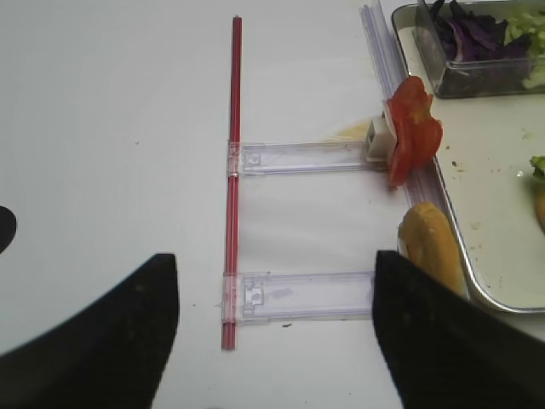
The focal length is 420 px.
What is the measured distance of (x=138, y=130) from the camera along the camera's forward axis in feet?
1.42

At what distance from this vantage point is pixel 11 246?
0.36 m

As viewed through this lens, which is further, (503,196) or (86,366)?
(503,196)

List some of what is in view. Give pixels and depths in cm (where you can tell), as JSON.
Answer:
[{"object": "tabletop", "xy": [111, 128], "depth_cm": 43.6}, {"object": "clear holder", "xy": [298, 157]}, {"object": "tray", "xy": [477, 294], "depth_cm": 31.5}, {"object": "tomato slices", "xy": [411, 129], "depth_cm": 36.3}]

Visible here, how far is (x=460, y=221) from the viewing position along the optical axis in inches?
14.29

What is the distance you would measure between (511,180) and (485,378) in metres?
0.37

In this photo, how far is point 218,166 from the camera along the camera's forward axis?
0.40m

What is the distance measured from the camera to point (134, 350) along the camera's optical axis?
0.287 feet

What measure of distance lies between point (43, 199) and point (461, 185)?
0.38 m

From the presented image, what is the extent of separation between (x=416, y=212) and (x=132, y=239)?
0.24m

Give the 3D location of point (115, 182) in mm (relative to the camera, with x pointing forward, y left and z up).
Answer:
(398, 150, 2)

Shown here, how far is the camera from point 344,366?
0.996 feet

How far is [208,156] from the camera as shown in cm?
41.2

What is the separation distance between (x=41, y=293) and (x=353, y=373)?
253 millimetres

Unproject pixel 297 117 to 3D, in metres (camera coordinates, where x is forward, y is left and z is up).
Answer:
(0.438, -0.025, 0.071)

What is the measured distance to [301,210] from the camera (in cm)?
37.5

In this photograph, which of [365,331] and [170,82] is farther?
[170,82]

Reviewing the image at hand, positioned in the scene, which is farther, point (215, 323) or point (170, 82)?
point (170, 82)
